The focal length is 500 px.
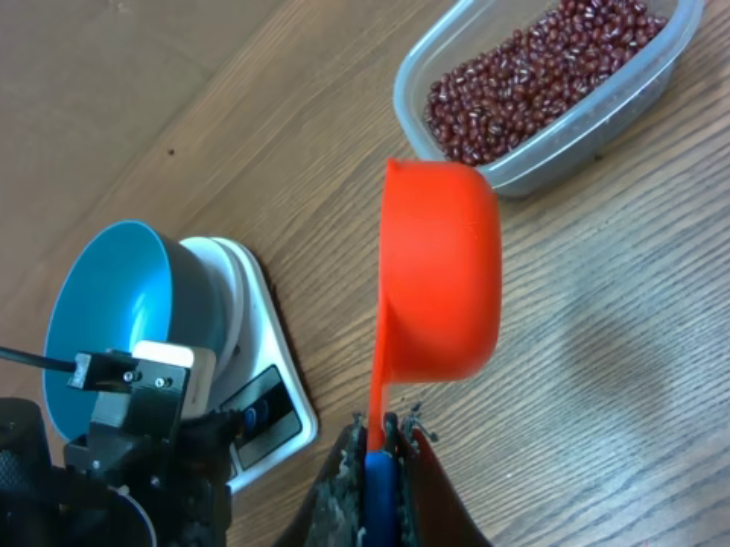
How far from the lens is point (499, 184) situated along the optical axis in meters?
0.258

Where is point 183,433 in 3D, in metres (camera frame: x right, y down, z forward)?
(-0.109, 0.097, 0.304)

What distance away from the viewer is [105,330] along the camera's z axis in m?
0.445

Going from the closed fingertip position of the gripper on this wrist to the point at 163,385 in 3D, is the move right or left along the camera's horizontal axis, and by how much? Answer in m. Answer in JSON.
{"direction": "left", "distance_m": 0.116}

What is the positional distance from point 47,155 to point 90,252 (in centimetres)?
25.7

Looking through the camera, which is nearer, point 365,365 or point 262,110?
point 365,365

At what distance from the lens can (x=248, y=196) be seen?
483 millimetres

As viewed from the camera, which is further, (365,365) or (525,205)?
(365,365)

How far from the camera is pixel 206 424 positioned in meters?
0.331

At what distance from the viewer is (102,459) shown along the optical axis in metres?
0.282

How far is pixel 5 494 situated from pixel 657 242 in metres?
0.323

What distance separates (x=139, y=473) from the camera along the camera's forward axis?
27.7cm

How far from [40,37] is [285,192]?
0.943 feet

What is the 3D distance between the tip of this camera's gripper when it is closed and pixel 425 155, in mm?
216

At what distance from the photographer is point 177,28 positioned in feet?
1.717

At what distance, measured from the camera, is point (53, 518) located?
214 millimetres

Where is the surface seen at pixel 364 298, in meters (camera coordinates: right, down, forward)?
(0.000, 0.019, 0.374)

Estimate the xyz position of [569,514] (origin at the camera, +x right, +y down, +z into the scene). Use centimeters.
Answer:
(11.1, 13.0, 25.9)

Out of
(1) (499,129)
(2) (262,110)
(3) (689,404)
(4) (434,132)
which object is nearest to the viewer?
(3) (689,404)

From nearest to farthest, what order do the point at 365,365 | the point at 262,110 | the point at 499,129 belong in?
1. the point at 499,129
2. the point at 365,365
3. the point at 262,110

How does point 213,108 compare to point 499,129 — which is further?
point 213,108

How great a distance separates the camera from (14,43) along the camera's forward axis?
0.487 meters

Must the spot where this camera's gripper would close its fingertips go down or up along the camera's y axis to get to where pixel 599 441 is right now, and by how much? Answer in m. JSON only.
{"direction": "down", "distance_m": 0.057}

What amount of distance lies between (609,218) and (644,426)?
0.389ft

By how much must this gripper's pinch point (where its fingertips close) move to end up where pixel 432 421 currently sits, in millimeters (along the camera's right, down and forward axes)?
(38, 61, 223)

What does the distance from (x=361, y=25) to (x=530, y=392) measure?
355 millimetres

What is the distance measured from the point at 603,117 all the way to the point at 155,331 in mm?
390
